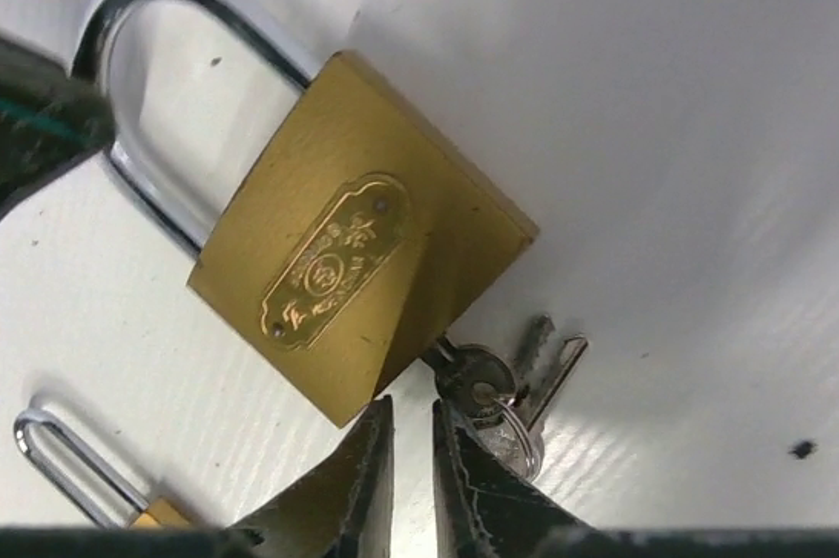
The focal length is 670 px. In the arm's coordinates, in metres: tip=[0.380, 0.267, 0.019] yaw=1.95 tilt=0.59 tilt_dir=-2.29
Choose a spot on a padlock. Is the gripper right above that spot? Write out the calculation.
Padlock: pixel (370, 233)
Going straight down, the gripper lands at: (422, 393)
Gap right in the image ≈ -0.005 m
Gap up in the image ≈ 0.042 m
Image right, in the arm's axes = (cos(yaw), sin(yaw)) = (cos(1.95), sin(1.95)) = (-0.370, 0.929)
Image up, in the arm's axes = (-sin(yaw), cos(yaw)) = (-0.929, -0.370)
Move = gap right × image right + gap up × image up = -0.005 × (-0.370, 0.929) + 0.042 × (-0.929, -0.370) = (-0.037, -0.020) m
New position = tip + move = (0.380, 0.267) + (-0.037, -0.020) = (0.343, 0.247) m
Length of the move = √((-0.037)² + (-0.020)²) = 0.042 m
Lined up (within 0.02 m)? 0.042 ≥ 0.02, so no
